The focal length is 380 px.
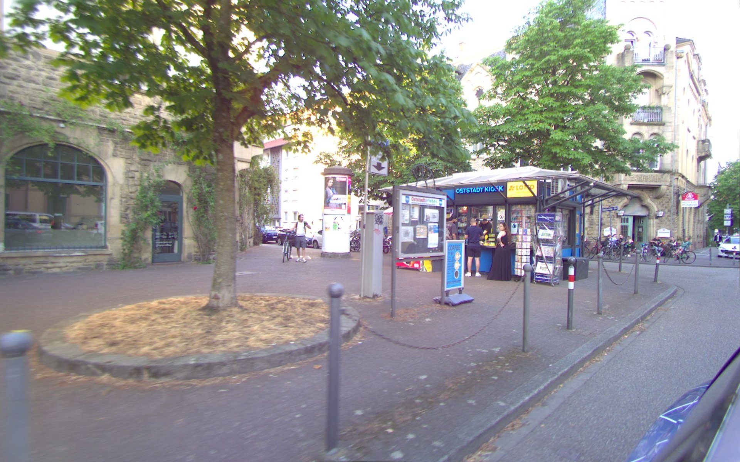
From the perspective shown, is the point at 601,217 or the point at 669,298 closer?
the point at 669,298

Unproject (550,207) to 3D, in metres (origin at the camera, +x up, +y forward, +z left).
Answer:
(0.52, 10.89, -5.29)

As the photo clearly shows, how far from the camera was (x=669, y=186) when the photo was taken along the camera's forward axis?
2416 cm

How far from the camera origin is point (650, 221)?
997 inches

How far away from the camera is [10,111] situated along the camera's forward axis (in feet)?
31.6

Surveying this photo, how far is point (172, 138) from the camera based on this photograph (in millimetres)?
6319

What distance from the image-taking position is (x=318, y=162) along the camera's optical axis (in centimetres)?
2315

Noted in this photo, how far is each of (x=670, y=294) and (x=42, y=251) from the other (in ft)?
51.4

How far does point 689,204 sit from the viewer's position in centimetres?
2728

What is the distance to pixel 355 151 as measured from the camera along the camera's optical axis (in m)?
7.08

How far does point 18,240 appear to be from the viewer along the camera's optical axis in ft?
38.6

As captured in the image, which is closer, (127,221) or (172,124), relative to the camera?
(172,124)

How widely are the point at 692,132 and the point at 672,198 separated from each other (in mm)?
7069

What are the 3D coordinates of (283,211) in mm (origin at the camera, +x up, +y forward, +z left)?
(2064, 52523, 11185)

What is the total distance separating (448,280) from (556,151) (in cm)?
1130

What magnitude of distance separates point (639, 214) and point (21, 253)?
32236mm

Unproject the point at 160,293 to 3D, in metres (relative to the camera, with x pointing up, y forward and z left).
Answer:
(-1.29, 7.67, 4.11)

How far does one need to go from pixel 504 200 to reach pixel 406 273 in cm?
348

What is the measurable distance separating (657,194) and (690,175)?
474cm

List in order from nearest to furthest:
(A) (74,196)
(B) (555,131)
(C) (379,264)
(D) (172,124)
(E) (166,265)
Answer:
(D) (172,124)
(C) (379,264)
(E) (166,265)
(B) (555,131)
(A) (74,196)

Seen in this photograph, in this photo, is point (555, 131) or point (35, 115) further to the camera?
point (555, 131)

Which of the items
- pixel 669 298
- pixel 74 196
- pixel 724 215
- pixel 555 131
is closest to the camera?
pixel 669 298

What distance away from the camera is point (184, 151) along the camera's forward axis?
6.69 meters
